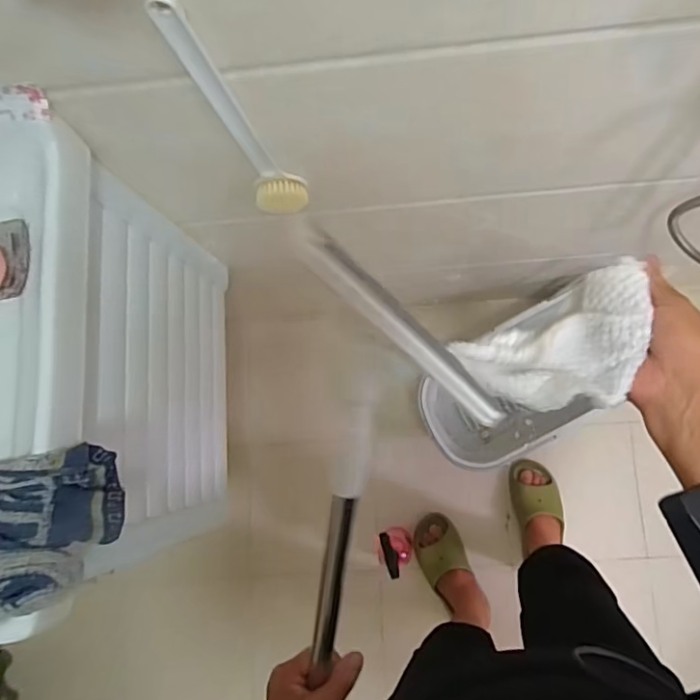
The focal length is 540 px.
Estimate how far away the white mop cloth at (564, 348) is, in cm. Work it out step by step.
Opposite edges: (458, 360), (646, 263)
Physical size ≈ 15.9 cm
Size in pixels = √((646 − 458)² + (360 − 263)²) = 212 px
Depth = focal length × physical size ÷ size in pixels = 540 × 15.9 ÷ 212 = 40.5 cm
